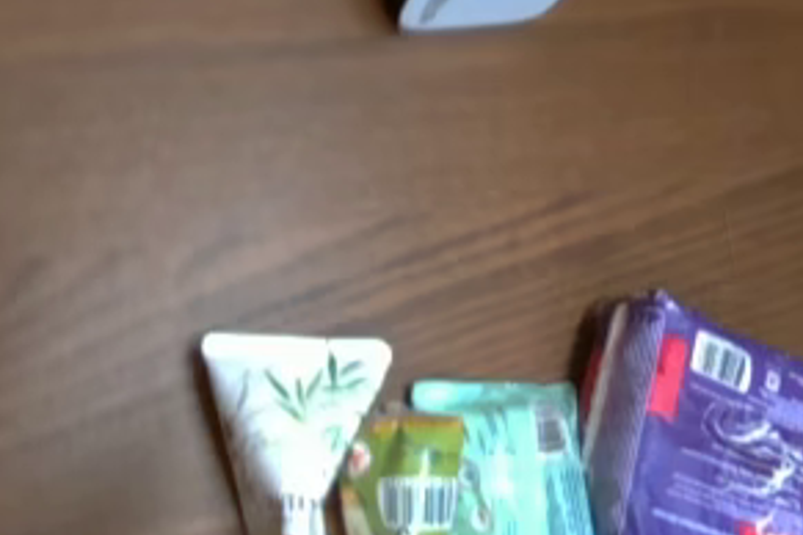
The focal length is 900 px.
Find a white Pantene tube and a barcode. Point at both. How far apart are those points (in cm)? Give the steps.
White Pantene tube: pixel (293, 384), depth ≈ 37.4 cm
Barcode: pixel (415, 497), depth ≈ 35.1 cm
Gap in the image plane ≈ 6.4 cm
Depth gap = 37.4 - 35.1 = 2.3 cm
Total distance = √(gap in the image plane² + depth gap²) = √(6.4² + 2.3²) = 6.8 cm
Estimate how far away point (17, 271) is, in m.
0.371
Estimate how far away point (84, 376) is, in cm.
37.2
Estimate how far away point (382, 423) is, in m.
0.372
